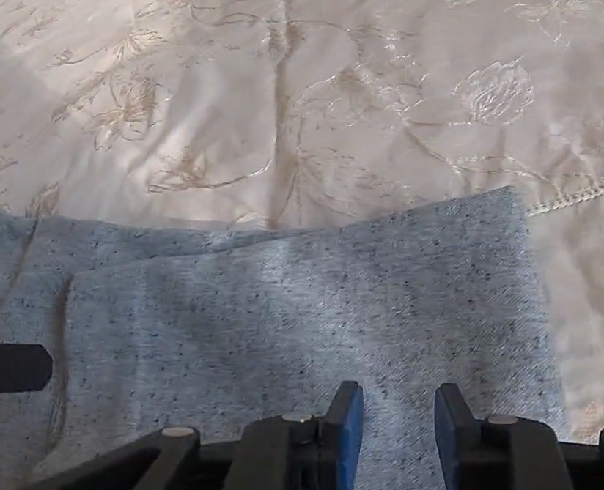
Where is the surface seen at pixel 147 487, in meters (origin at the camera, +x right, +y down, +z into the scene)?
(-0.024, 0.034, 0.071)

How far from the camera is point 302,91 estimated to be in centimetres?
36.8

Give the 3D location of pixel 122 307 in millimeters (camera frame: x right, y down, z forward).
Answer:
(-107, 36, 306)

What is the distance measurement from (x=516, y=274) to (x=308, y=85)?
20.1cm

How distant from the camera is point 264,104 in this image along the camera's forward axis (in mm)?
371

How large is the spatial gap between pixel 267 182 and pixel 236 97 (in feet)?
0.294

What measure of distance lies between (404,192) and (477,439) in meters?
0.222

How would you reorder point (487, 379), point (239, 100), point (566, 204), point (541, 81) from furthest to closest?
point (239, 100), point (541, 81), point (566, 204), point (487, 379)

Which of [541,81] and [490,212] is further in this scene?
[541,81]

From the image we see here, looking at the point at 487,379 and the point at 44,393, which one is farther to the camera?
the point at 44,393

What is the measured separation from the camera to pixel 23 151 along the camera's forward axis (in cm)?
44.0

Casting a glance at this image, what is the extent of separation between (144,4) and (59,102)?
14.8 cm

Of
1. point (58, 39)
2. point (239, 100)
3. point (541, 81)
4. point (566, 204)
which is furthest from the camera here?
point (58, 39)

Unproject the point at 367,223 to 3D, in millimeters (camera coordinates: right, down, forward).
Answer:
(35, -11, 289)

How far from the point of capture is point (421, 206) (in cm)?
28.2

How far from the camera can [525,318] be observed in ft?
0.777

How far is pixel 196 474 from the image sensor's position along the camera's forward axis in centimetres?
8.5

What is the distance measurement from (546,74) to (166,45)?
0.321 meters

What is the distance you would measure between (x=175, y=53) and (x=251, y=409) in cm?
31.7

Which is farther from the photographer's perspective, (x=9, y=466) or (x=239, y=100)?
(x=239, y=100)

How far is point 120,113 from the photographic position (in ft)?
1.372

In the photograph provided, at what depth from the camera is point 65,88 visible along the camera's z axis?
47.4cm

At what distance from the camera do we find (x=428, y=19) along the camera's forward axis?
0.380m
